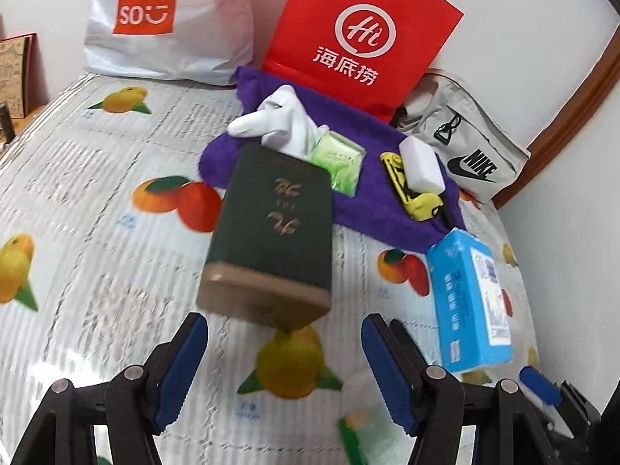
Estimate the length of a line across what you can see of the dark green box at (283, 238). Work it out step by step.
Actual span ≈ 7.5 cm
Edges: (216, 222), (331, 251)
Span in the image = √((331 - 216)² + (251 - 222)²) = 119 px
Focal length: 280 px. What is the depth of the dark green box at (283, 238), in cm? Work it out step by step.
Depth = focal length · actual span / span in the image = 280 · 7.5 / 119 = 17.6 cm
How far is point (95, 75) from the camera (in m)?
0.27
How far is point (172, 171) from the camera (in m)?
0.24
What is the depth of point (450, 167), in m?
0.43
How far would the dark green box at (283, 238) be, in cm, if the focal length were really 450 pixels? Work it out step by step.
Depth = focal length · actual span / span in the image = 450 · 7.5 / 119 = 28.4 cm
